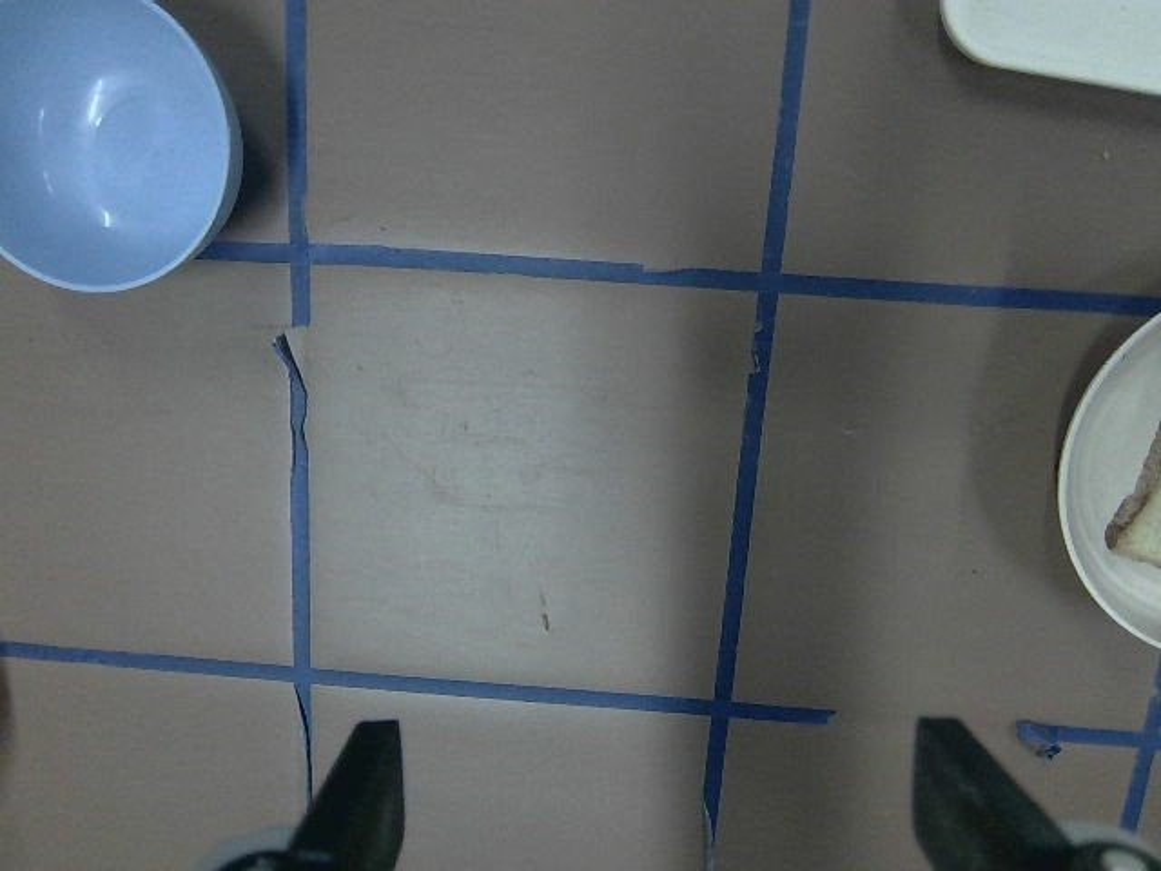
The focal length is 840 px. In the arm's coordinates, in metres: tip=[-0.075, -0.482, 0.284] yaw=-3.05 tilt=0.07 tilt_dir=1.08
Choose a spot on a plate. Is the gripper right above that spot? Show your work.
Plate: at (1118, 412)
Spot straight below the gripper: (632, 453)
Error right in the image ≈ 0.246 m
Error up in the image ≈ 0.018 m
Image right, in the arm's axes = (cos(yaw), sin(yaw)) = (cos(-3.05), sin(-3.05)) = (-0.996, -0.091)
Image up, in the arm's axes = (-sin(yaw), cos(yaw)) = (0.091, -0.996)
Move = error right * image right + error up * image up = 0.246 * (-0.996, -0.091) + 0.018 * (0.091, -0.996) = (-0.243, -0.040) m
Goal = tip + move = (-0.075, -0.482) + (-0.243, -0.040) = (-0.318, -0.522) m
Length of the move = sqrt((-0.243)^2 + (-0.040)^2) = 0.246 m
Lined up (within 0.02 m)? 0.246 >= 0.02, so no
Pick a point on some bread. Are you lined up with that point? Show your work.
Bread: at (1131, 539)
Spot straight below the gripper: (632, 453)
Error right in the image ≈ 0.250 m
Error up in the image ≈ -0.045 m
Image right, in the arm's axes = (cos(yaw), sin(yaw)) = (cos(-3.05), sin(-3.05)) = (-0.996, -0.091)
Image up, in the arm's axes = (-sin(yaw), cos(yaw)) = (0.091, -0.996)
Move = error right * image right + error up * image up = 0.250 * (-0.996, -0.091) + (-0.045) * (0.091, -0.996) = (-0.253, 0.022) m
Goal = tip + move = (-0.075, -0.482) + (-0.253, 0.022) = (-0.328, -0.460) m
Length of the move = sqrt((-0.253)^2 + 0.022^2) = 0.254 m
Lined up (within 0.02 m)? 0.254 >= 0.02, so no
